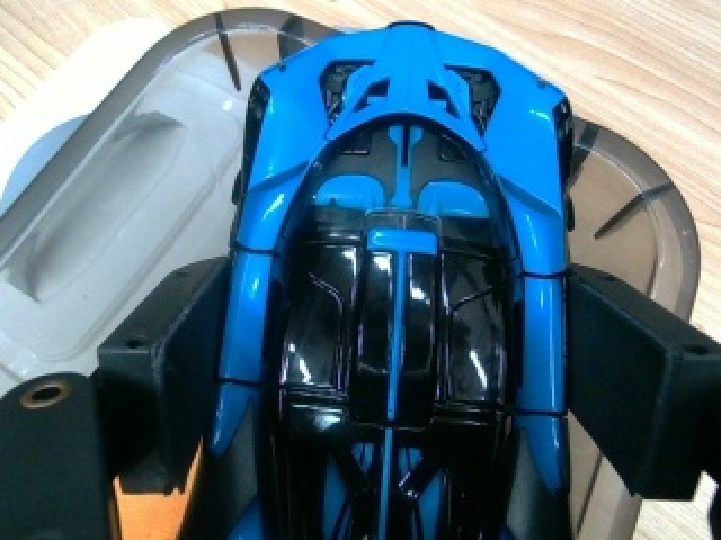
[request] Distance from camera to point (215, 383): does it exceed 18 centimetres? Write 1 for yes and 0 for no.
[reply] 0
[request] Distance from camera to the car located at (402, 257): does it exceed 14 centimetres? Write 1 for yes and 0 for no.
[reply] 0
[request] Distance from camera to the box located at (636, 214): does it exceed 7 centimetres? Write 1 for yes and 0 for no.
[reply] 1
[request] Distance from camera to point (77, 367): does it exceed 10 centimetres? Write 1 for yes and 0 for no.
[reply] 1
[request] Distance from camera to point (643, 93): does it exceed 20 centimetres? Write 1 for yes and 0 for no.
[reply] 1
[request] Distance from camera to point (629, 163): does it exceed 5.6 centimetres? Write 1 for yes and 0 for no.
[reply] 1
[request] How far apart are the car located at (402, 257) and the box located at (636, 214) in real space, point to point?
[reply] Approximately 8.2 centimetres.
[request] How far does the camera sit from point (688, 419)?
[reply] Approximately 6.9 centimetres.
